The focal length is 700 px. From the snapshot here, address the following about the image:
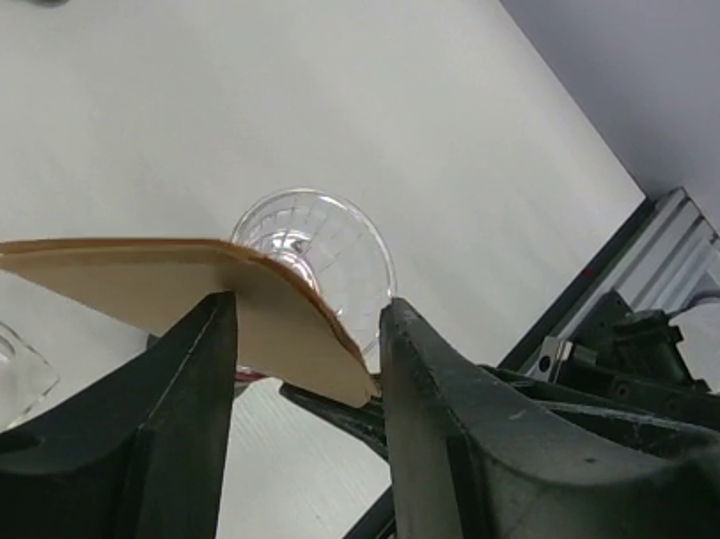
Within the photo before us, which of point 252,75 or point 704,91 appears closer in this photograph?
point 252,75

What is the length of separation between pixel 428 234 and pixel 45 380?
41.6cm

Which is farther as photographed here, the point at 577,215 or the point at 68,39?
the point at 577,215

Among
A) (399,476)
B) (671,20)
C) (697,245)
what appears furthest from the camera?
(697,245)

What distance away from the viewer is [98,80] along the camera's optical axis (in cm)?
57.4

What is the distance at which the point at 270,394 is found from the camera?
575mm

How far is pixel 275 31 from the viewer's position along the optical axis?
0.68 m

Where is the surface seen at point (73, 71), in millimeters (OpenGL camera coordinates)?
(-245, 169, -565)

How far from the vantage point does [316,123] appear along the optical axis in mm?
672

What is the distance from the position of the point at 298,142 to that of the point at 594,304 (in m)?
0.37

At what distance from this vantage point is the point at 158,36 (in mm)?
613

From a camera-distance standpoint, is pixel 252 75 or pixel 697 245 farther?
pixel 697 245

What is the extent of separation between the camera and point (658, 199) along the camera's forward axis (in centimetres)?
92.4

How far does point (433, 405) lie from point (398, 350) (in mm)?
28

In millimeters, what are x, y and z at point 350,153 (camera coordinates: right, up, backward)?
(-10, 115, -682)

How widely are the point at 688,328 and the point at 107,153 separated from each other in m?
0.50

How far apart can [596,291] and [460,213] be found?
0.621 feet

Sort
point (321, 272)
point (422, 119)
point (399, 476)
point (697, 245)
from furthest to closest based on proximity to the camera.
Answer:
point (697, 245)
point (422, 119)
point (321, 272)
point (399, 476)

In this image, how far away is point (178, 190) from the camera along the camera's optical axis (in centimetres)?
58.4

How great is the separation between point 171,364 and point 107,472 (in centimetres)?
4.1

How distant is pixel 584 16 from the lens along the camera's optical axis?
33.76 inches

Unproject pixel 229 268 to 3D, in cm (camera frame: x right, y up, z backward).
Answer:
(-2.5, 0.0, -13.3)

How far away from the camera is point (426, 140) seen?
73.5cm
